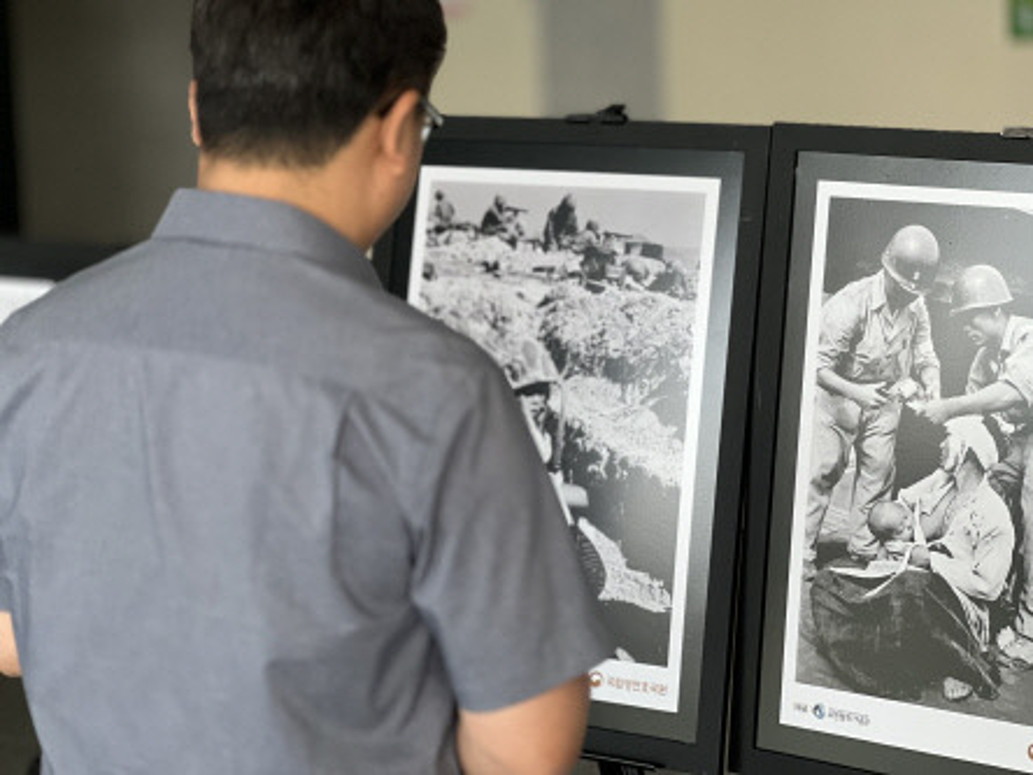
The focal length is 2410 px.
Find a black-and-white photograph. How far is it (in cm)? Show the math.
Position in the image: (594, 366)
Opposite edges: (538, 171), (673, 706)
Apparent span = sqrt((673 - 538)**2 + (706 - 171)**2) = 552 px
Real span ~ 69.0 cm
Distance = focal length * real span / apparent span = 2410 * 69.0 / 552 = 301.2 cm
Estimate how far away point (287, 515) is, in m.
2.139
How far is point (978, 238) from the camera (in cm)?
280.3
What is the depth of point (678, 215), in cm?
297.4
